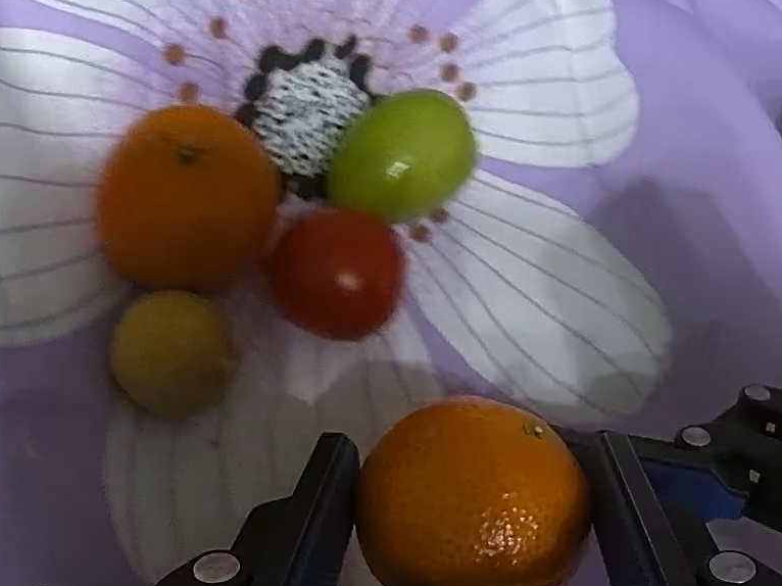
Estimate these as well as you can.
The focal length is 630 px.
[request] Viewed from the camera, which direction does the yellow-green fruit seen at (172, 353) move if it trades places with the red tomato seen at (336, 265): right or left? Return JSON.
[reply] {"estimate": "right"}
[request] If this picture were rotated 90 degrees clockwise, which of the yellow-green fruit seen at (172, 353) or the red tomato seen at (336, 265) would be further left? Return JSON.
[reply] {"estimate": "the yellow-green fruit"}
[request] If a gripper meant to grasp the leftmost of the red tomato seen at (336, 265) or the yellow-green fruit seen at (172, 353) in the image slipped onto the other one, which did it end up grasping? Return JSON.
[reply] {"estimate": "the red tomato"}
